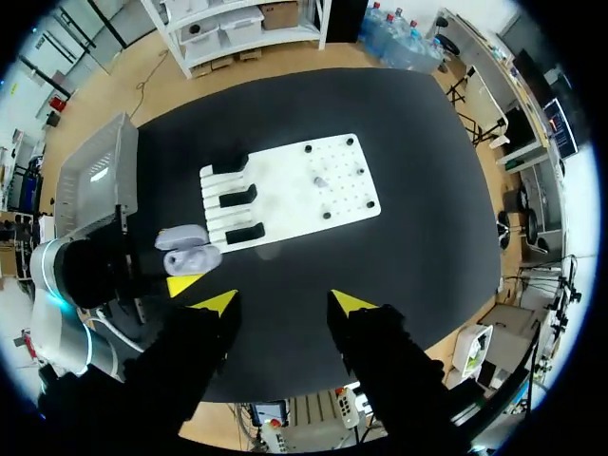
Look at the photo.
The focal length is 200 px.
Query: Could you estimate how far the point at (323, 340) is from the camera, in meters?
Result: Approximately 0.311 meters.
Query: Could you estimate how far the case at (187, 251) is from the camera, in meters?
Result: Approximately 0.151 meters.
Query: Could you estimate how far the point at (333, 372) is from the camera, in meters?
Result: Approximately 0.303 meters.
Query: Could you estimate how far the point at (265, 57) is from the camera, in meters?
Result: Approximately 1.213 meters.
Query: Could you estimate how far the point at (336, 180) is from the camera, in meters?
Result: Approximately 0.331 meters.
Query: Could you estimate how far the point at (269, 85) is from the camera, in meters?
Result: Approximately 0.358 meters.
